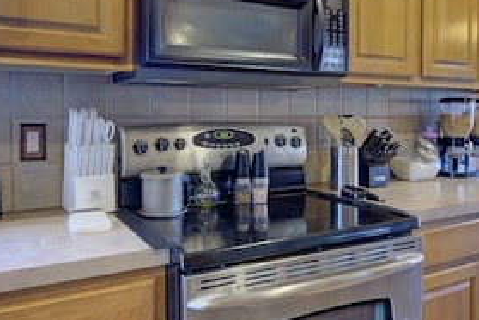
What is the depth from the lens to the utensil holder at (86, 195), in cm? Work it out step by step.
Opposite edges: (63, 192), (115, 192)
True span parallel to the image plane: about 16.8 cm
Apparent span = 115 - 63 = 52 px
Focal length: about 460 px
Depth = focal length * true span / apparent span = 460 * 16.8 / 52 = 148.6 cm
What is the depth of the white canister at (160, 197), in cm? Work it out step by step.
Opposite edges: (163, 171), (163, 218)
True span parallel to the image plane: about 14.5 cm
Apparent span = 218 - 171 = 47 px
Depth = focal length * true span / apparent span = 460 * 14.5 / 47 = 141.9 cm
